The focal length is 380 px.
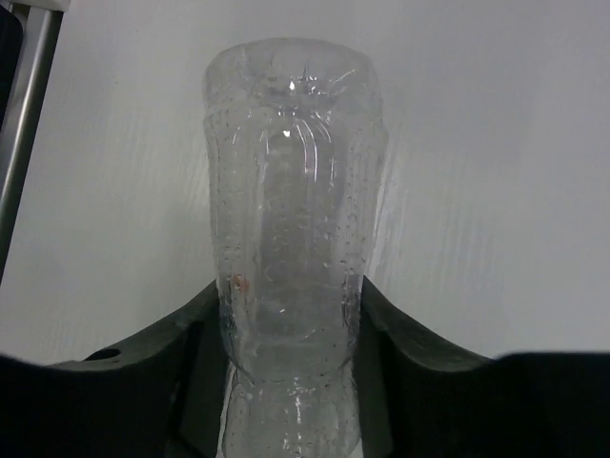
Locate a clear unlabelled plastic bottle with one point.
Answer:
(291, 191)

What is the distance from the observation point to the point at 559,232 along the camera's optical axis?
165mm

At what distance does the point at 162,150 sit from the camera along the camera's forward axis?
0.169 meters

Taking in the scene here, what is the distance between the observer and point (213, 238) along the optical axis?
0.532ft

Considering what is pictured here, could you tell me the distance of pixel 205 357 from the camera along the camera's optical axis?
0.093 metres

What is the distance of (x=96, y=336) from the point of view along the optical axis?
0.166 meters

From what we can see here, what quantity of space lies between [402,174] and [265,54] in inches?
3.07

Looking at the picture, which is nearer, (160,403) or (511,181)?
(160,403)

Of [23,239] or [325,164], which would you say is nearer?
[325,164]

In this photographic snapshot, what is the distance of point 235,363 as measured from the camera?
13.1 cm

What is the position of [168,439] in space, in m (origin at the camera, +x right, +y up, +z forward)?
(-0.026, -0.039, 0.070)

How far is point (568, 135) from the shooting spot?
0.167m

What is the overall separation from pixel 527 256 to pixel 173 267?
15.6 cm

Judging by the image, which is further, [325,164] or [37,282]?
[37,282]

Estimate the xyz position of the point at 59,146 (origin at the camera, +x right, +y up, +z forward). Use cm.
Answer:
(-11.3, 3.9, 17.0)

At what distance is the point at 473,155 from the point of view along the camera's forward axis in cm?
16.7

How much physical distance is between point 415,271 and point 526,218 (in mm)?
55

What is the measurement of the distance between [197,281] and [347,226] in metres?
0.070
